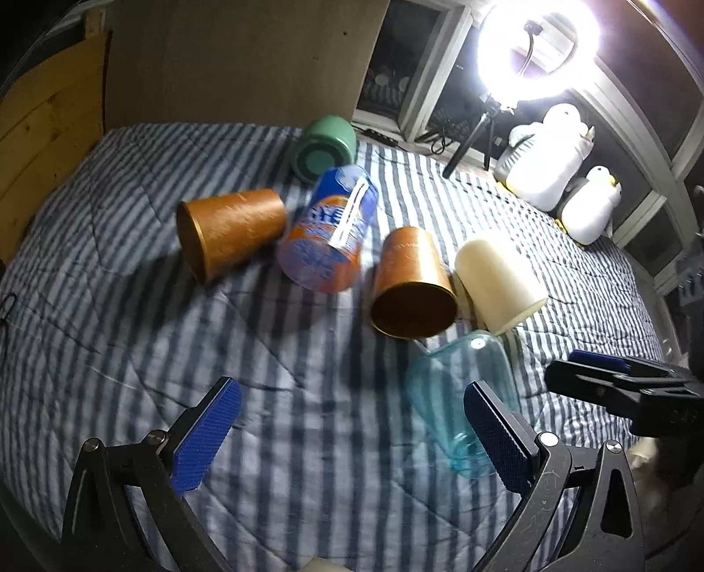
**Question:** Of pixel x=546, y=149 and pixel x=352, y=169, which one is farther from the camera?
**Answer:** pixel x=546, y=149

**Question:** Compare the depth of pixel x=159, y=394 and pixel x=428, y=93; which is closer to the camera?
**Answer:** pixel x=159, y=394

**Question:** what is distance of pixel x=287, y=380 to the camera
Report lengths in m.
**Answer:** 0.194

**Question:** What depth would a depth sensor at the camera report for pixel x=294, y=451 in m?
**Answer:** 0.167

